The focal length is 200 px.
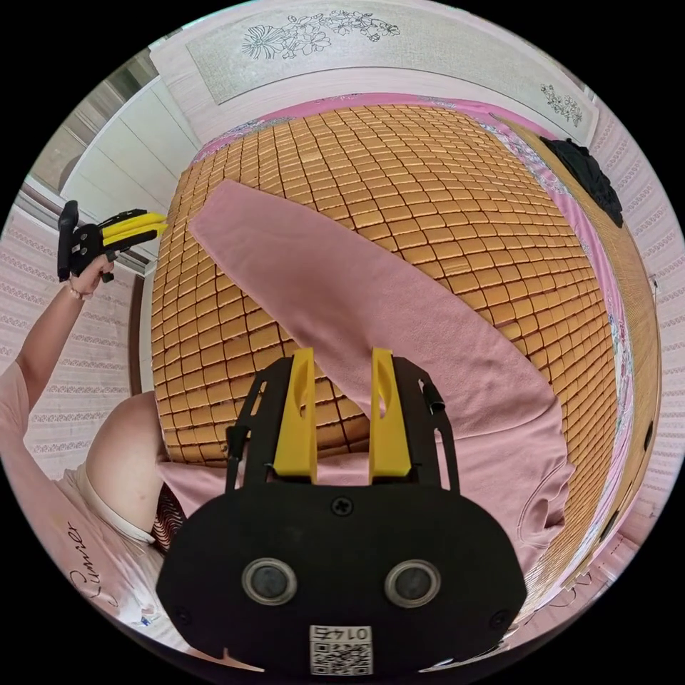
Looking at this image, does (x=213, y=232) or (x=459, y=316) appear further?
(x=213, y=232)

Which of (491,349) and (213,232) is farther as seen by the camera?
(213,232)

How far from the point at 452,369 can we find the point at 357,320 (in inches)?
4.28

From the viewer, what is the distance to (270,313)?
214 millimetres

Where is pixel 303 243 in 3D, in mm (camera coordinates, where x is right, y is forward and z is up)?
(-49, 222, 127)

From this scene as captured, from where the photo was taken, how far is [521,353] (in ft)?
0.570

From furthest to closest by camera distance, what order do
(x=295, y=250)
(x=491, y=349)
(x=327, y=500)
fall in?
(x=295, y=250) → (x=491, y=349) → (x=327, y=500)

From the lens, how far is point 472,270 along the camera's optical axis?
192 mm

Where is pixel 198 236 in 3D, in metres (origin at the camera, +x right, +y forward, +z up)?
(-0.245, 0.254, 0.188)

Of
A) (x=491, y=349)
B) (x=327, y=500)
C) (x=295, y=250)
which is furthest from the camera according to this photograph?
(x=295, y=250)

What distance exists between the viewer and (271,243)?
0.230 meters

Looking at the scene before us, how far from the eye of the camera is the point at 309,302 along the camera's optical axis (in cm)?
21.1

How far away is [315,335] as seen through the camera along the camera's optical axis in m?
0.204

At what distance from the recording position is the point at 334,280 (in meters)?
0.210

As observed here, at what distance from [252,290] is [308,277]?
0.074 meters

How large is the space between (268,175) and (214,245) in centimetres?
15.3

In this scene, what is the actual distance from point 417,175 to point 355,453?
1.270ft

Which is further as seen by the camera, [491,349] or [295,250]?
[295,250]

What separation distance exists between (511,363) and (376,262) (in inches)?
7.53

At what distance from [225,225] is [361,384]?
311 mm

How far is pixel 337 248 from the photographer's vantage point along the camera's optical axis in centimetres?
21.5

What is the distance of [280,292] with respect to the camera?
218 mm

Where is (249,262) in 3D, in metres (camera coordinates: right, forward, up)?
(-0.123, 0.231, 0.112)
